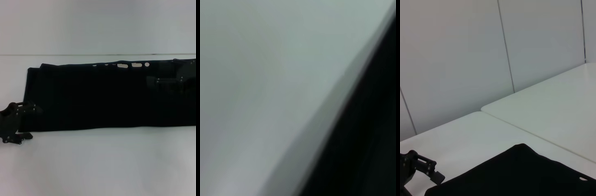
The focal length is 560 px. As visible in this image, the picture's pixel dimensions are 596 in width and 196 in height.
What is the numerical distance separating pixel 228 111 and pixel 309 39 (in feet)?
0.123

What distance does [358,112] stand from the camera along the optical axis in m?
0.192

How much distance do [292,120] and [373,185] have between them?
0.039m

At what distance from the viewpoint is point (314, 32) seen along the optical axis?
0.170 m

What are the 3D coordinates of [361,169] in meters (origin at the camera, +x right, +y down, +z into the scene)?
(0.021, 0.023, 0.186)

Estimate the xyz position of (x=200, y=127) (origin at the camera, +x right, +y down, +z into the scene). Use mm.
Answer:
(-24, 7, 139)

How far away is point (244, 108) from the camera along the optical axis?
0.495 feet

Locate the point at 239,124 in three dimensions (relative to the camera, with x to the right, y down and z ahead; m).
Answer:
(-0.016, 0.007, 0.150)

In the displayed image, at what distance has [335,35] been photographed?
179 millimetres

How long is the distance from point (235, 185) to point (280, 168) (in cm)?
1.9

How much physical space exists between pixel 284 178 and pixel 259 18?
51mm

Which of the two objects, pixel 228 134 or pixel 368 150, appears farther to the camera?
pixel 368 150

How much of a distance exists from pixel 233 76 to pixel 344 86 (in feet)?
0.178

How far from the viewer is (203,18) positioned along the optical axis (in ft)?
0.436

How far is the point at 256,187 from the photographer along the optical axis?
0.161 metres

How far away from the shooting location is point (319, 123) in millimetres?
180

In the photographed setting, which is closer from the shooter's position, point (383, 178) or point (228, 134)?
point (228, 134)

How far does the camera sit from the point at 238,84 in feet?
0.482

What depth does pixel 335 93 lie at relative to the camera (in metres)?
0.185
